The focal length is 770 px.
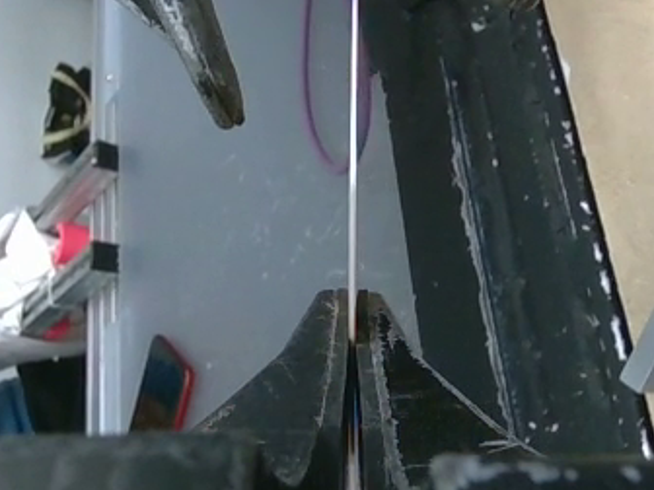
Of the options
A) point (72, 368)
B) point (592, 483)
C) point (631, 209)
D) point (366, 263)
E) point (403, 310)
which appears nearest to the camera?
point (592, 483)

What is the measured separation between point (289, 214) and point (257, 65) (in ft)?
0.433

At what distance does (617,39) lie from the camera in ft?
1.053

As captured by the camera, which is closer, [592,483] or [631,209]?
[592,483]

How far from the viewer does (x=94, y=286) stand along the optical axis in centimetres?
75.6

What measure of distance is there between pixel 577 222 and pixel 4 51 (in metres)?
2.608

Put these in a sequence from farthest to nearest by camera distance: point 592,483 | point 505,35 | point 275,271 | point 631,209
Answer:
point 275,271 > point 505,35 > point 631,209 > point 592,483

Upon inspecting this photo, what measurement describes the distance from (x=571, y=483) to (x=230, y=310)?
20.75 inches

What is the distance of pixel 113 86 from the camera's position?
0.819 m

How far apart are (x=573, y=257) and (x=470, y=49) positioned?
0.425 feet

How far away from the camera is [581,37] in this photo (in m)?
0.337

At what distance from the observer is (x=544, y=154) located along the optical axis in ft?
1.133

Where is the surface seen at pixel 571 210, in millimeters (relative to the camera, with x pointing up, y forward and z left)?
(15, 329, -107)

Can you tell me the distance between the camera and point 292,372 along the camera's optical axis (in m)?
0.098

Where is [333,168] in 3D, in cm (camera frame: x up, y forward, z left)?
(4.8, 47.3, -0.5)

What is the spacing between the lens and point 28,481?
3.4cm

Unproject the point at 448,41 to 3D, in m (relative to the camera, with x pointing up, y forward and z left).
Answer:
(0.109, 0.404, -0.065)

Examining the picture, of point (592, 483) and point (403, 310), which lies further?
point (403, 310)

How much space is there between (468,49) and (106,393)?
1.601 feet

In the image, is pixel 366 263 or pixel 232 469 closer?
pixel 232 469

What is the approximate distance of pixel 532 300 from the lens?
13.35 inches

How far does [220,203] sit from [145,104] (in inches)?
8.33

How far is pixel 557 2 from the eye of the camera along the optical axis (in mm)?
350
